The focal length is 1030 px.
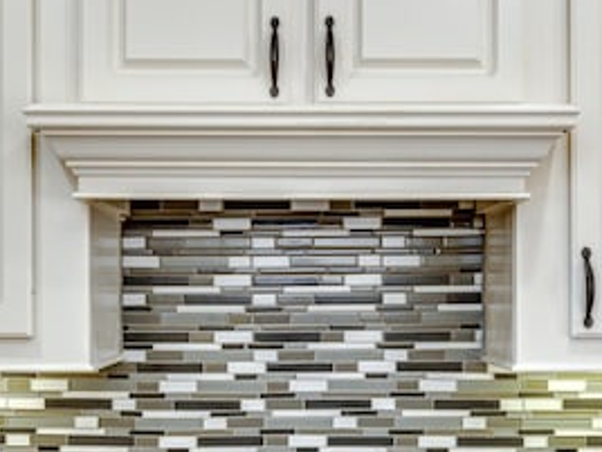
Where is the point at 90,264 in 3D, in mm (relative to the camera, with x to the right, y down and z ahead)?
(-362, 66, 1762)

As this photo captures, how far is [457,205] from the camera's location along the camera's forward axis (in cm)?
208

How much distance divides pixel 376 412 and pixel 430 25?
2.55 ft

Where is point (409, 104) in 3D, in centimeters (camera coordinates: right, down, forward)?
(18, -20, 174)

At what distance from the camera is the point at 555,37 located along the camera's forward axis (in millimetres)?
1780

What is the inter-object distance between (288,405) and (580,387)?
0.59 meters

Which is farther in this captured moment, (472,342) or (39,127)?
(472,342)

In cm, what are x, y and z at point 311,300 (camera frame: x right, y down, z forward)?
(2, 15, 208)

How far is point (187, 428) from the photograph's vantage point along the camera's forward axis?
6.75ft

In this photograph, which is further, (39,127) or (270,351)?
(270,351)

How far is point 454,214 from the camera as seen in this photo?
208 centimetres

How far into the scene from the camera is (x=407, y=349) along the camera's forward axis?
207 cm

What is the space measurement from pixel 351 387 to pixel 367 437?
105 millimetres

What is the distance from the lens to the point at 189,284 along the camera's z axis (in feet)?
6.79

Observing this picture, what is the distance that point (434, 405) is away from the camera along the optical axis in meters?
2.07

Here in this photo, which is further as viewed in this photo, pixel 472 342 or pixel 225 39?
pixel 472 342

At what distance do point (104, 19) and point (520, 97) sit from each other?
71 centimetres

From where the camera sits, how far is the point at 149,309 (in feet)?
6.78

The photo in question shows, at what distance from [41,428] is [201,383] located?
1.10 feet

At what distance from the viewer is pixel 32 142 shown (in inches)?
69.1

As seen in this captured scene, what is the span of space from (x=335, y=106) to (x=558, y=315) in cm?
52
